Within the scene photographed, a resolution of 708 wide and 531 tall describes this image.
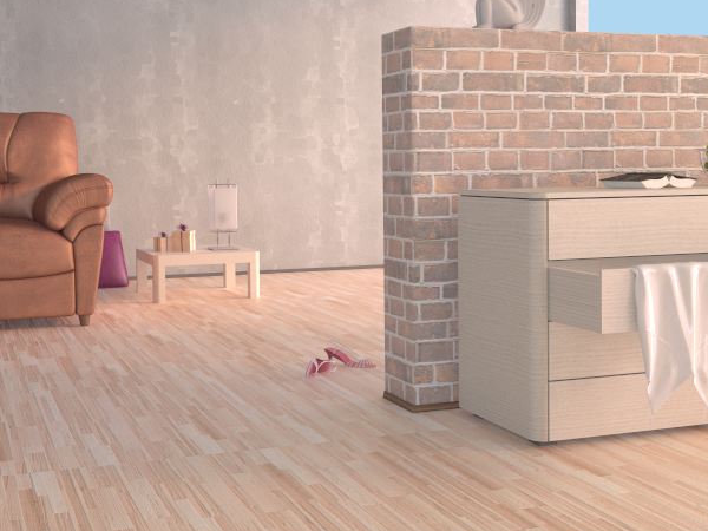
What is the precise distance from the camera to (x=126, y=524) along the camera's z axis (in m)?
2.03

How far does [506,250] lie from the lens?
2.62 metres

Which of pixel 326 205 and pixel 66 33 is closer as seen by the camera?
pixel 66 33

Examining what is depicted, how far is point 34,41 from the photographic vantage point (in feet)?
19.4

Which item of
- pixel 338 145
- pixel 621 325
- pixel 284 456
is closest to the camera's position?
pixel 621 325

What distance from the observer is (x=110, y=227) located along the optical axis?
6.16m

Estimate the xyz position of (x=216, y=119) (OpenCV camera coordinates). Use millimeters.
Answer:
(-842, -893, 6343)

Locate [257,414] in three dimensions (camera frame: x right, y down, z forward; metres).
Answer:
(-0.27, 0.41, 2.90)

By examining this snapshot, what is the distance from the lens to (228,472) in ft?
7.75

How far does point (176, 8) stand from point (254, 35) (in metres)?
0.51

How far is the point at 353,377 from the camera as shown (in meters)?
3.39

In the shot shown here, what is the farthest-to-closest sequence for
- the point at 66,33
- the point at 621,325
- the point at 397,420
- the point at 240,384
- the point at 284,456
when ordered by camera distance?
1. the point at 66,33
2. the point at 240,384
3. the point at 397,420
4. the point at 284,456
5. the point at 621,325

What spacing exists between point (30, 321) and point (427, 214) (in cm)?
241

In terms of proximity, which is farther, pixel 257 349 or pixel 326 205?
pixel 326 205

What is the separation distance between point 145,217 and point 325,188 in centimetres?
116

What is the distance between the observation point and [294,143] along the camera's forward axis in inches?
258

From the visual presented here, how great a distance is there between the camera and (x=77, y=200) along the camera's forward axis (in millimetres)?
4372

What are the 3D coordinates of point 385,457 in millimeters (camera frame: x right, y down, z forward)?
(72, 447, 2484)

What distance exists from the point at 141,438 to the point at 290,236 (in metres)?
3.99

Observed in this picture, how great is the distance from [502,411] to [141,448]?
35.5 inches

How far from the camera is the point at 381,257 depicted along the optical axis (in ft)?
22.4

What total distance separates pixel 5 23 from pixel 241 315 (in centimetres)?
244

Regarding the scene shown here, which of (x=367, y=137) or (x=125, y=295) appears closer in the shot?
(x=125, y=295)
